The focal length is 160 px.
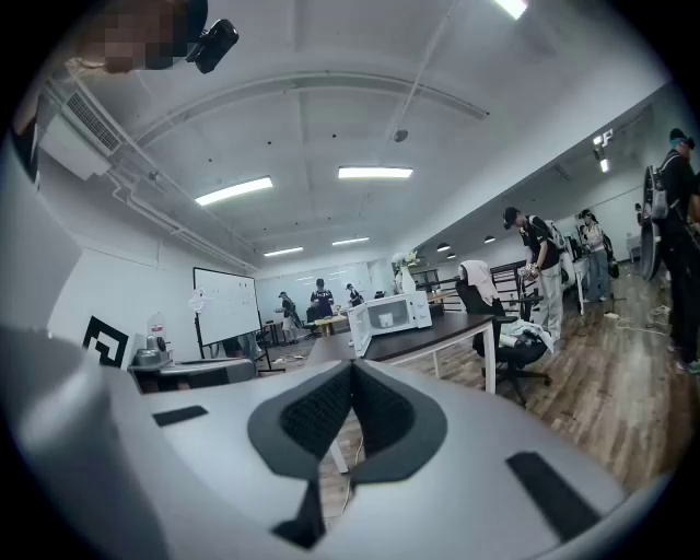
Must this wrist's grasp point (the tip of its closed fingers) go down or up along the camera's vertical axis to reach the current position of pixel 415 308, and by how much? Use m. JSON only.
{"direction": "down", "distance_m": 0.151}

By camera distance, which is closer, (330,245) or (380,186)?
(380,186)

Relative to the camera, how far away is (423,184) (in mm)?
3755

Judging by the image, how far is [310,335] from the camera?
5.110m

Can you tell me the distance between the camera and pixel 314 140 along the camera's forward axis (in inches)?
90.71

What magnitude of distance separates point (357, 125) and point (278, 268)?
4.933 meters

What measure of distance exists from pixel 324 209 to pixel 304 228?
1.110 m

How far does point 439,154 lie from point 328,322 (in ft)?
14.144

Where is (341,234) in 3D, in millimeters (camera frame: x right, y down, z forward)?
(-445, -1671, 6034)

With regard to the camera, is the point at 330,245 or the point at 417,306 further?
the point at 330,245

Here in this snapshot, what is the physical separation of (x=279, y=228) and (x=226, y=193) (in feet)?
10.927

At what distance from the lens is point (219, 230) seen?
3.557 metres

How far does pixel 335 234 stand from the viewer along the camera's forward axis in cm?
598.5

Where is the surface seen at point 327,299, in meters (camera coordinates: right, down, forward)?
(-0.574, 0.437, 3.579)

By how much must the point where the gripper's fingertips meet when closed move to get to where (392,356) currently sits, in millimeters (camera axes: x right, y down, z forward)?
(198, 330, 664)

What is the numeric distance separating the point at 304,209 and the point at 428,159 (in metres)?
3.456

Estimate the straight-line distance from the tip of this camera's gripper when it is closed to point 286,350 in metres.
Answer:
4.850

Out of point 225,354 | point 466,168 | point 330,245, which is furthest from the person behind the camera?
point 330,245

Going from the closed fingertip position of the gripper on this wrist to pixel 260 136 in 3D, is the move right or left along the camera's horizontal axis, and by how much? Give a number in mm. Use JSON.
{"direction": "left", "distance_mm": 1455}

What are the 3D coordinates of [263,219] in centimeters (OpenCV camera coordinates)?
(-267.3, -177.1, 435.9)

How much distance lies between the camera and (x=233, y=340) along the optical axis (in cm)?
235.1

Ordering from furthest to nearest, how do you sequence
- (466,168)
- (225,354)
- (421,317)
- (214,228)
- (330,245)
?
(330,245), (214,228), (466,168), (225,354), (421,317)

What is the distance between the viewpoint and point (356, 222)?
5968 millimetres

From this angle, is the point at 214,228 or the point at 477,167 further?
the point at 214,228

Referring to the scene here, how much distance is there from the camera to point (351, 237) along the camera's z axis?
571.2 cm

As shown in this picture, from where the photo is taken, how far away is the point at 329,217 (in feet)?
17.105

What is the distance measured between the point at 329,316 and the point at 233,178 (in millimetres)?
3495
